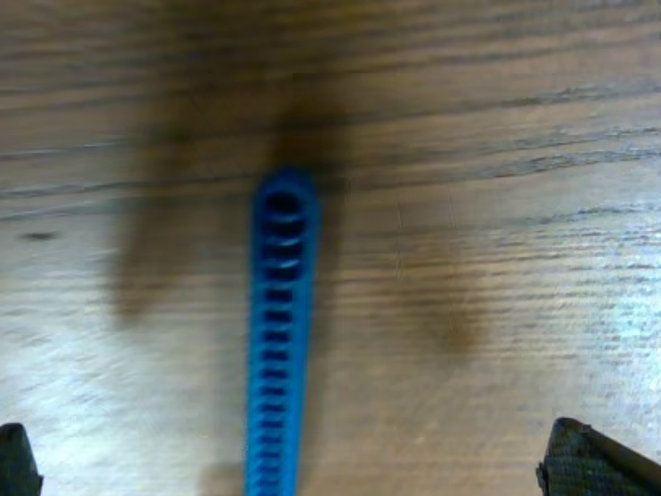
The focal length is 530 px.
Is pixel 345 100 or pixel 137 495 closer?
pixel 345 100

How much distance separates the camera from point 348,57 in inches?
3.30

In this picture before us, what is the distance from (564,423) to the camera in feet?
0.299

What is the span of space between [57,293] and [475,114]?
8.6cm

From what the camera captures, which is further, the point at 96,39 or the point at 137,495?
the point at 137,495

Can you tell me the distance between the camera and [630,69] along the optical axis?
0.280ft

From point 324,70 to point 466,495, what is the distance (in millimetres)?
104

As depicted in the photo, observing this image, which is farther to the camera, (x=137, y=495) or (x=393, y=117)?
(x=137, y=495)

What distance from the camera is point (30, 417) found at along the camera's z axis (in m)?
0.117

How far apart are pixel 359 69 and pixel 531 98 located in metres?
0.028

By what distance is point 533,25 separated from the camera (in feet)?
0.270

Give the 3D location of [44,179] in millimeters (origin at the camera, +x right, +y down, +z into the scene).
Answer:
(-52, -12, 92)

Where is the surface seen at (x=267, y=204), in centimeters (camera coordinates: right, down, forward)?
(-1.0, -0.7, 8.6)

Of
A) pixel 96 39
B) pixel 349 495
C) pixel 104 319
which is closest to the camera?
pixel 96 39

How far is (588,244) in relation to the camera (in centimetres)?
9.8

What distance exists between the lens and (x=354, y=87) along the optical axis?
0.086m

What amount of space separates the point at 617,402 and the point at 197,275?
92mm

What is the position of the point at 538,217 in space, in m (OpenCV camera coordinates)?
(0.036, -0.005, 0.096)

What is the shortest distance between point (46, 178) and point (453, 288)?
3.08 inches

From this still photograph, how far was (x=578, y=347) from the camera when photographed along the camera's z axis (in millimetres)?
108

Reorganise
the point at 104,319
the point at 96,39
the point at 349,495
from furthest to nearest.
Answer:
the point at 349,495 > the point at 104,319 > the point at 96,39

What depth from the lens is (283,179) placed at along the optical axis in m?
0.085
